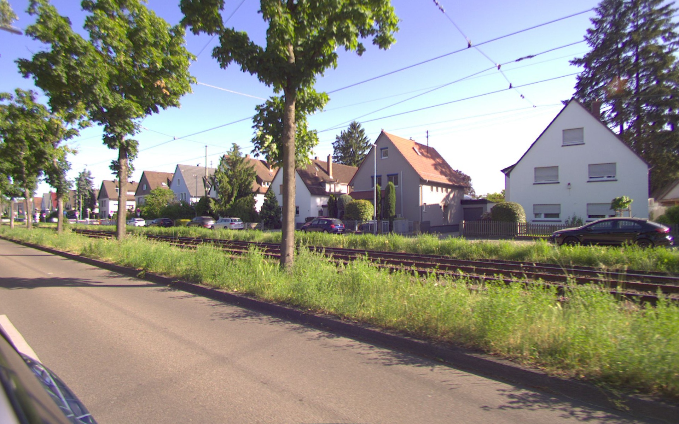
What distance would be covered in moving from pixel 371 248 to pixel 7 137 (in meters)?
29.7

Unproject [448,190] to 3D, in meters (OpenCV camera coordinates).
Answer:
(12.23, -2.07, 37.64)

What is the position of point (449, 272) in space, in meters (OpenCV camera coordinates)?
(3.26, 1.69, 9.98)

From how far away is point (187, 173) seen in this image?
2601 inches

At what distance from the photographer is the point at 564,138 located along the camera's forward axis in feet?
85.1

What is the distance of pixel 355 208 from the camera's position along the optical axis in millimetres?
30593

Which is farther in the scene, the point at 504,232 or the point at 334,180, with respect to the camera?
the point at 334,180

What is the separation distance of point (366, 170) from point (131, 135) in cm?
2534

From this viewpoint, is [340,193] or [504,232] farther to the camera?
[340,193]

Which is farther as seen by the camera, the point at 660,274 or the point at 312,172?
the point at 312,172

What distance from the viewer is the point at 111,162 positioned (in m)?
14.4

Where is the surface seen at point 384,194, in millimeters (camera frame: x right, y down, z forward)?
(4712, -1423, 32694)

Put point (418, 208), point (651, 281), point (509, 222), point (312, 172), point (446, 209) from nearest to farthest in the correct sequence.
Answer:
point (651, 281) → point (509, 222) → point (418, 208) → point (446, 209) → point (312, 172)

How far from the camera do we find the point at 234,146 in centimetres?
4685

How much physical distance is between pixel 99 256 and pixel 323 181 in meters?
35.8

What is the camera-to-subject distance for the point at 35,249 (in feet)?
57.7

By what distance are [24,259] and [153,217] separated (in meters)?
50.2

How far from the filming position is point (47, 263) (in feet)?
40.0

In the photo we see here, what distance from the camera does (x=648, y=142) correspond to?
37.2 m

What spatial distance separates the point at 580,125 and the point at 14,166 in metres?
42.5

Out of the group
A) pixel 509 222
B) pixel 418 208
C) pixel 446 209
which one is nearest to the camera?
pixel 509 222

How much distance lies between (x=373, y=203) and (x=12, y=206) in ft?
115

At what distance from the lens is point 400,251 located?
47.2ft
